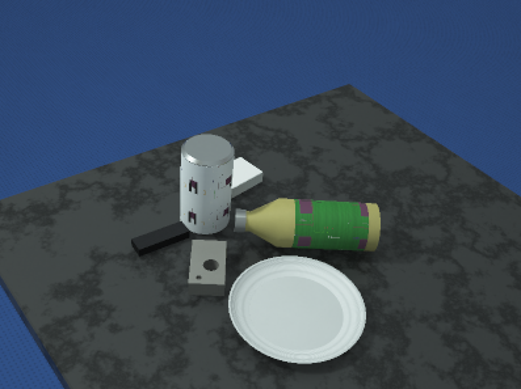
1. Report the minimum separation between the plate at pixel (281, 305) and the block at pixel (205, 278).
approximately 0.3 inches
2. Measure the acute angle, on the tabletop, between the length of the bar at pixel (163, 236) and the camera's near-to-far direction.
approximately 52°
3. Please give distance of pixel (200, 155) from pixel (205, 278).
approximately 5.9 inches
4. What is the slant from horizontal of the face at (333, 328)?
approximately 1°
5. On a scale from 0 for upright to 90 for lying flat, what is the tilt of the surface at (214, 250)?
approximately 90°
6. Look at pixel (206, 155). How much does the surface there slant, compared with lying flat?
approximately 2°
